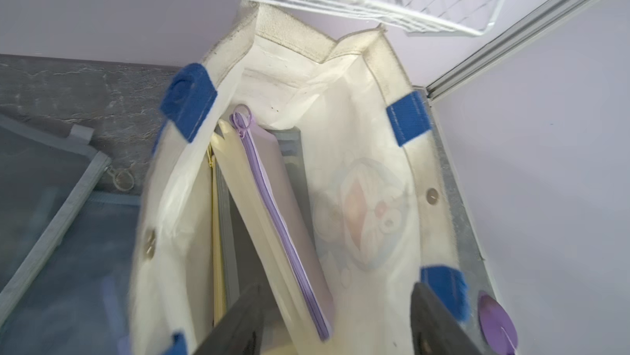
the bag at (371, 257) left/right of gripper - right
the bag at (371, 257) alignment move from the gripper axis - 4 cm to the right, 13 cm down
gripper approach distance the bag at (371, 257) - 13 cm
